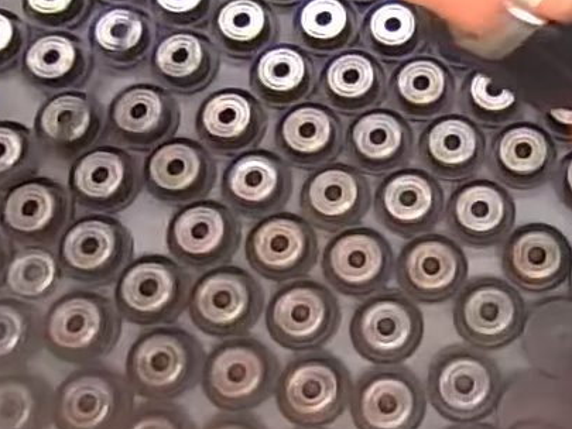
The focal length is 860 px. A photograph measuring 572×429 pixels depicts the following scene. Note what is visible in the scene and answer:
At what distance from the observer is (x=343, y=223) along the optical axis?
0.408 meters

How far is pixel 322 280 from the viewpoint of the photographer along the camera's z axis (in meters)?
0.402

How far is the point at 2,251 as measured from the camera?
0.434 m

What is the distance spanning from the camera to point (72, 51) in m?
0.449

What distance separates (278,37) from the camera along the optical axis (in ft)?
1.440

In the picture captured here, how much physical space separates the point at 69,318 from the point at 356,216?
0.134 metres

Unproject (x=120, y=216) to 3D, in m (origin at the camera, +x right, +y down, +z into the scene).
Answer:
(-0.073, 0.001, 0.427)

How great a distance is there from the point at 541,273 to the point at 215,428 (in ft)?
0.519

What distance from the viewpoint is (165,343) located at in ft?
1.313

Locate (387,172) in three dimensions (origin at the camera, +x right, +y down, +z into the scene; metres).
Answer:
(0.049, -0.020, 0.406)

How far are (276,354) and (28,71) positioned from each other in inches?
7.47

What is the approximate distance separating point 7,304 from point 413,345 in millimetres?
184

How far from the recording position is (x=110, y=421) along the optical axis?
0.403m

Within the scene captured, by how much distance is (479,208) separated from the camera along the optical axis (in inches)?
15.21

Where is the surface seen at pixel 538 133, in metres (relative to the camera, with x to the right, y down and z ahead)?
(0.121, -0.039, 0.395)

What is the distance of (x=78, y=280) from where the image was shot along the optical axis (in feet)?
1.413

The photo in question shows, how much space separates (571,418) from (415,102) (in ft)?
0.542

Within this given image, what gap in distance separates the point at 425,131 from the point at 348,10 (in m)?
0.075
